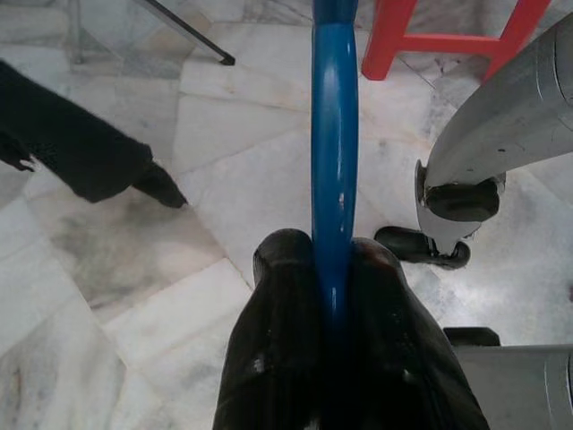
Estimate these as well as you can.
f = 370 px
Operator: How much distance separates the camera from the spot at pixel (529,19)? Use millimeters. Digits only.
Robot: 709
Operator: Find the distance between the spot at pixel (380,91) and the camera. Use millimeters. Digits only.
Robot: 891
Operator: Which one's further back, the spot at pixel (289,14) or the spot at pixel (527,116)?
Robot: spot at pixel (289,14)
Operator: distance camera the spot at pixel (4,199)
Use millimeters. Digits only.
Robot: 900
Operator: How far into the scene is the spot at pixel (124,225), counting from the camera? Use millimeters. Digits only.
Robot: 851
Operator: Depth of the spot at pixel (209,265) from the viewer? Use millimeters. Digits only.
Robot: 807
